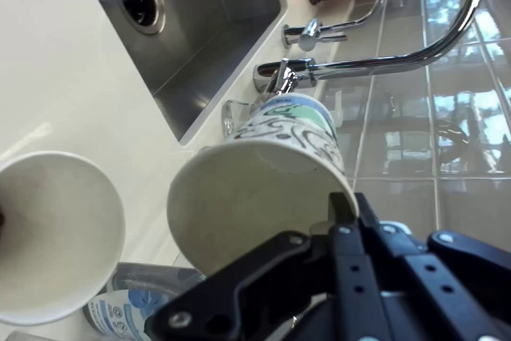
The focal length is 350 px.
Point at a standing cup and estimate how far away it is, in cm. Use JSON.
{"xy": [70, 236], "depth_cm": 22.6}
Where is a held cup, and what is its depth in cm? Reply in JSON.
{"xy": [290, 126], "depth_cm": 16.2}
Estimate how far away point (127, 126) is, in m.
0.36
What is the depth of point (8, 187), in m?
0.22
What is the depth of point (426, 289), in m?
0.09
